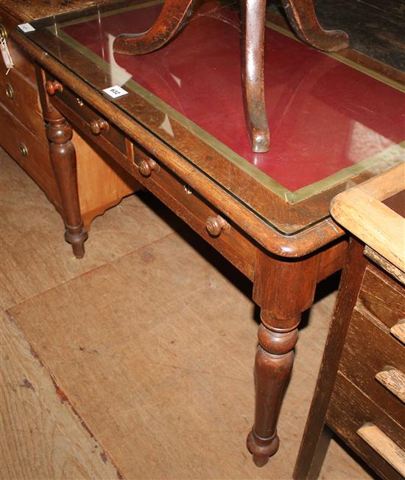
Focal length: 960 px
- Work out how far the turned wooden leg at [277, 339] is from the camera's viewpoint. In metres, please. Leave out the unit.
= 2.88
